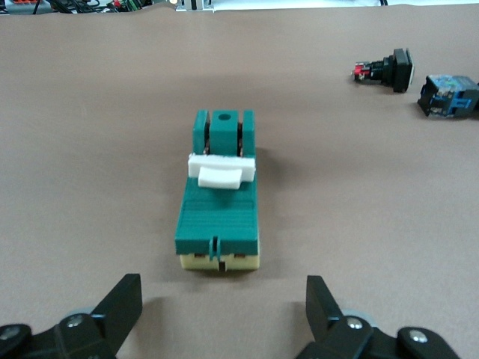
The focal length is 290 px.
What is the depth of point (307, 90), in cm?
33.8
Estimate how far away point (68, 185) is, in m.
0.221
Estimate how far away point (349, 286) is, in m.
0.158
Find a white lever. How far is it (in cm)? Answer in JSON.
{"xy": [218, 170], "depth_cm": 16.6}
